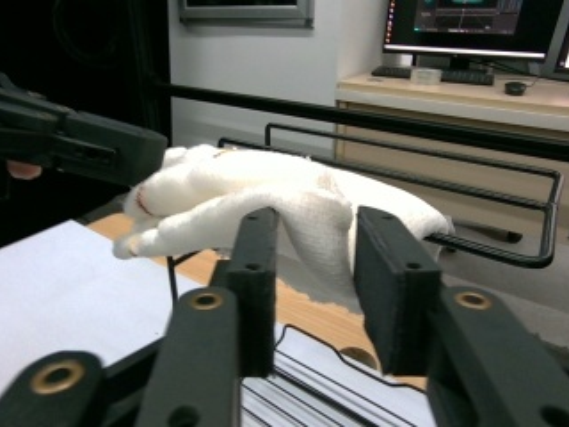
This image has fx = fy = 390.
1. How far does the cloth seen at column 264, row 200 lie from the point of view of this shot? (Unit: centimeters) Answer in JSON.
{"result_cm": 12.4}
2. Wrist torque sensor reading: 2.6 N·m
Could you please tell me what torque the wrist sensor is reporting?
The wrist sensor is reporting a torque of 2.6 N·m.
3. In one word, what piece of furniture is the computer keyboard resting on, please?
Desk
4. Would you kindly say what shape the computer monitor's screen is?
Rectangular
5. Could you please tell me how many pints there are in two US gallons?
16 pints
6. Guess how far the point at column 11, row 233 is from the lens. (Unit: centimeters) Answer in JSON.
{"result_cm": 155.1}
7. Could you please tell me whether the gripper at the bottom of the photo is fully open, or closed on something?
Closed on white fabric
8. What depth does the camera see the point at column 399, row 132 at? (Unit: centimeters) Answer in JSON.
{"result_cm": 101.9}
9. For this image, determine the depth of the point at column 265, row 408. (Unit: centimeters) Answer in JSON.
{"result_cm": 37.1}
